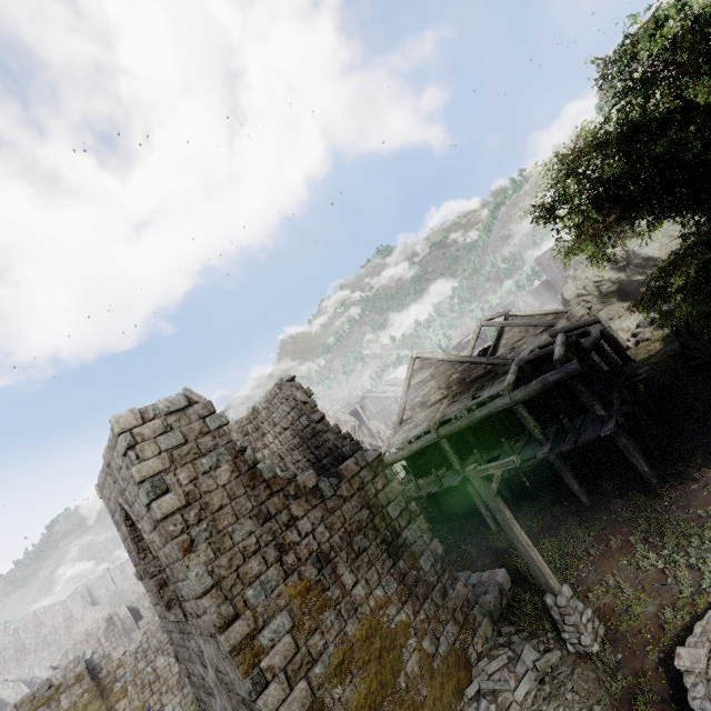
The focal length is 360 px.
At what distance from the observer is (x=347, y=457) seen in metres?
11.7

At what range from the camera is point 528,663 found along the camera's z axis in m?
8.98

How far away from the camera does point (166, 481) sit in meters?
7.59

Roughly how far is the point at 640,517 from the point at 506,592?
487cm

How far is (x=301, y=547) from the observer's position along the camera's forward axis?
845 centimetres

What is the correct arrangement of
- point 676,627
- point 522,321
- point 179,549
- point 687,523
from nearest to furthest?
point 179,549, point 676,627, point 687,523, point 522,321

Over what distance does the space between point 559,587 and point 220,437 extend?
9.24 meters

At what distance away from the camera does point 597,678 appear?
7.76 m

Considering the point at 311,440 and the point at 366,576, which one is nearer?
the point at 366,576

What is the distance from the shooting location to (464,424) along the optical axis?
53.6 ft

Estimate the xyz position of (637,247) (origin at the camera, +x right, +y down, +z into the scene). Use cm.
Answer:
(2306, -887, 2911)

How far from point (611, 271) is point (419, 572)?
111 feet

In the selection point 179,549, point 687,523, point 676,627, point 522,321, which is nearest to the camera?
point 179,549

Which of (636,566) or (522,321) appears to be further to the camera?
(522,321)

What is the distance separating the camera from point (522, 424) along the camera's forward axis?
17.0 metres

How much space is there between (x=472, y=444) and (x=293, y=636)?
13084 millimetres

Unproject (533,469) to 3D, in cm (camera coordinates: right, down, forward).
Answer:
(849, 542, 1692)

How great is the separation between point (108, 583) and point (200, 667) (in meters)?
78.7

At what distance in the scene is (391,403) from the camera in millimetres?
47125

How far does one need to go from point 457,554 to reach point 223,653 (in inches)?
500

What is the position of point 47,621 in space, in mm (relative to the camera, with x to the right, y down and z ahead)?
(-46693, 40299, 53844)

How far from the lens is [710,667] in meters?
6.30
